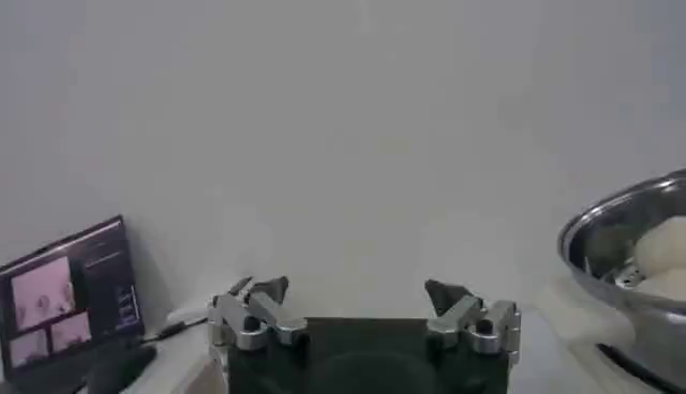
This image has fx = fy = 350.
(1) How far from the camera would you say point (593,214) is? Report lengths in inches.
Solution: 14.8
(2) How far away does the laptop near (68,300) sit from the point where this was shot? Report lengths in inches.
Solution: 30.5
(3) depth from camera for point (535,330)
Report lengths in inches.
Solution: 22.5
(4) hey which is further back, point (635,215) or point (399,275)
Solution: point (399,275)
(5) Depth reading at point (620,326)? Report lengths in inches.
Solution: 9.7
